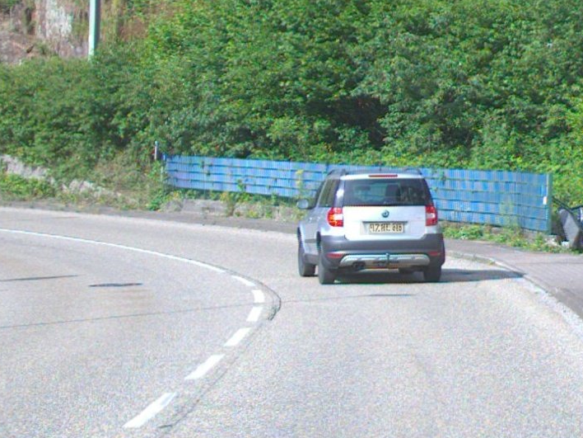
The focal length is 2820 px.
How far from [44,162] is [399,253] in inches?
1566

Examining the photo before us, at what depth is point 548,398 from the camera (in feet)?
68.3

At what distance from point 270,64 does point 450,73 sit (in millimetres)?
6156

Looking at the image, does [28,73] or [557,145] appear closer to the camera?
[557,145]

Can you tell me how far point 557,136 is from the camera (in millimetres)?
61270

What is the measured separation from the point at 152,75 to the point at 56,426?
55.5 meters

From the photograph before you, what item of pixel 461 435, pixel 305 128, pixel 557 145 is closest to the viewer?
pixel 461 435

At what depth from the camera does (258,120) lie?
67476mm

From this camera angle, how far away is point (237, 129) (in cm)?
6892

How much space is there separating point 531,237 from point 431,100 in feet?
44.1

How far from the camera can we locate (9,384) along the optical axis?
22.5 metres

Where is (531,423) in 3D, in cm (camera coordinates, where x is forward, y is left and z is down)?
(1883, -160, 136)

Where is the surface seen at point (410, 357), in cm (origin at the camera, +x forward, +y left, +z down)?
(2514, -106, 122)

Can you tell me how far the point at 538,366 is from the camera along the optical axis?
78.9ft

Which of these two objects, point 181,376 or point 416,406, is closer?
point 416,406

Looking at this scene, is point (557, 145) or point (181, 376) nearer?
point (181, 376)

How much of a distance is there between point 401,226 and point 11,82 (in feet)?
130

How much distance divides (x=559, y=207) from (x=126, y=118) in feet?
91.8

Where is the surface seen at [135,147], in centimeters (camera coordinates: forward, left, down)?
(7579, 416, -190)

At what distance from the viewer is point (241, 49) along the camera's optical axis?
2728 inches

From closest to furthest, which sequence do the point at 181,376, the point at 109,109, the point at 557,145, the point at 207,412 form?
the point at 207,412, the point at 181,376, the point at 557,145, the point at 109,109

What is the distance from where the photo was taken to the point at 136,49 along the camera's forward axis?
248 feet

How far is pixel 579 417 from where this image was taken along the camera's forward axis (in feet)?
63.4
